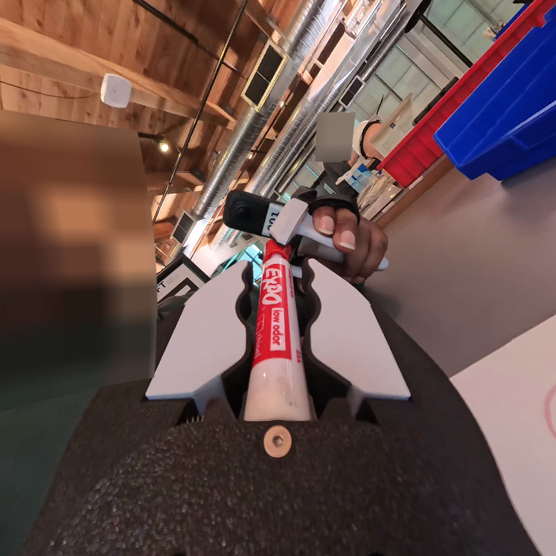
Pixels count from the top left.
From this vantage point, how far off is point x=268, y=16?
=> 9.2ft.
From this vantage point, how far off is point x=137, y=11?
=> 7.0ft.
From this vantage point, how far off is point x=410, y=28?
=> 10.4ft.
From this vantage point, how far off is point x=1, y=37?
=> 4.8ft.
From this vantage point, how far off is point x=120, y=60?
=> 7.6ft.
From this vantage point, how far off is point x=504, y=443?
=> 0.3ft.
What's the 3D distance point x=363, y=338 to point x=410, y=28?
=> 16.1ft.
